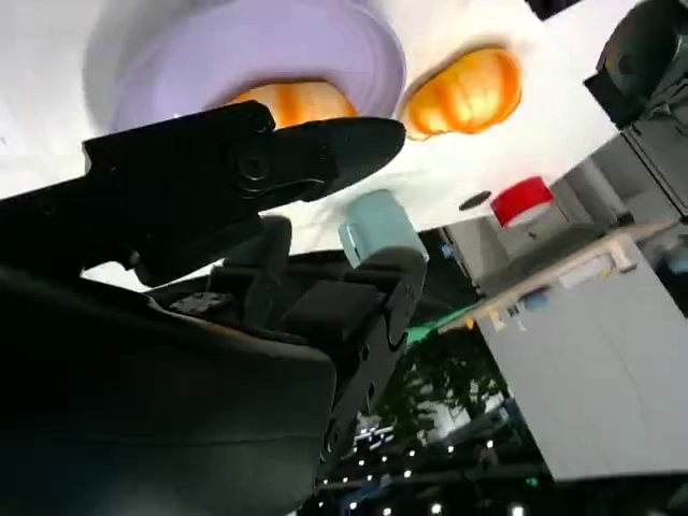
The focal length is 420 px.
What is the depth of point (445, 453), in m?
4.274
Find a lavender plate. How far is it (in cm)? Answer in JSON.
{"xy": [216, 55], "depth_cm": 24.0}
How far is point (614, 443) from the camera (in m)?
2.389
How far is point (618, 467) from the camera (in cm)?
239.4
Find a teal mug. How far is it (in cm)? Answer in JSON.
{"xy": [376, 226], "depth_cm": 49.0}
